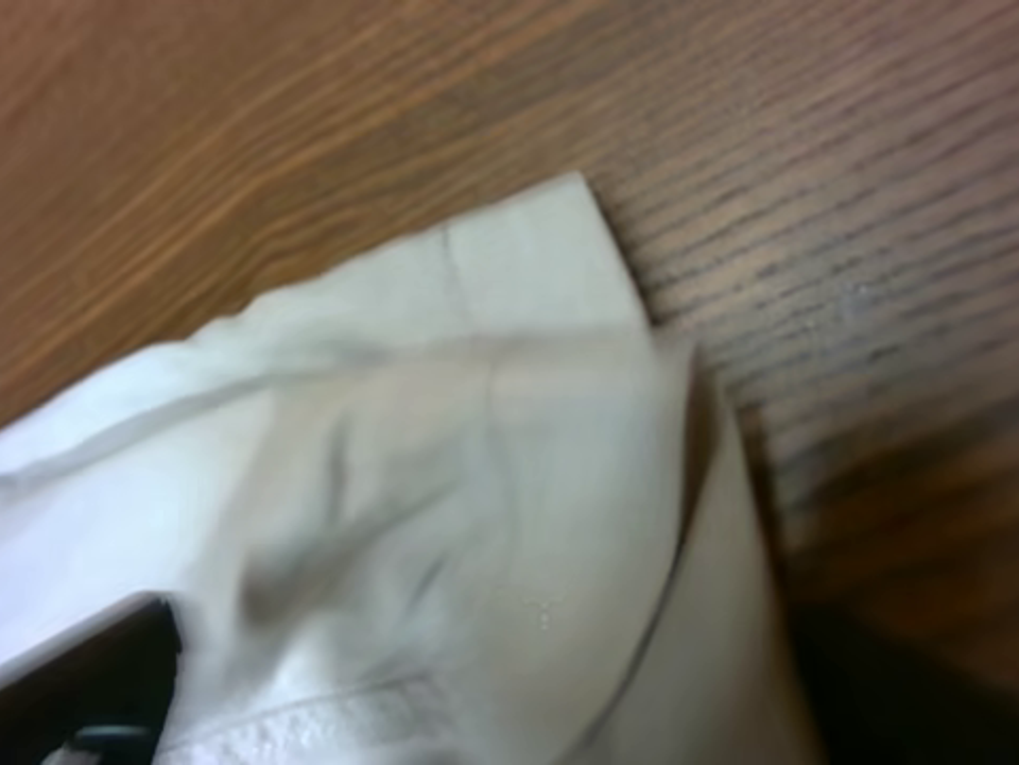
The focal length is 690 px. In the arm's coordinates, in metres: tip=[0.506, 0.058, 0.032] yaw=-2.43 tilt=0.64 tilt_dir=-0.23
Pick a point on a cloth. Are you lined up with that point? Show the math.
Cloth: at (374, 468)
Where the gripper would land if it went straight down: (546, 592)
Gap right in the picture ≈ -0.035 m
Gap up in the picture ≈ 0.021 m
Picture right, in the arm's axes = (cos(yaw), sin(yaw)) = (cos(-2.43), sin(-2.43)) = (-0.757, -0.653)
Picture up, in the arm's axes = (-sin(yaw), cos(yaw)) = (0.653, -0.757)
Move = gap right × picture right + gap up × picture up = -0.035 × (-0.757, -0.653) + 0.021 × (0.653, -0.757) = (0.040, 0.007) m
New position = tip + move = (0.506, 0.058) + (0.040, 0.007) = (0.546, 0.065) m
Distance to move = √(0.040² + 0.007²) = 0.041 m
Lined up (within 0.02 m)? 0.041 ≥ 0.02, so no
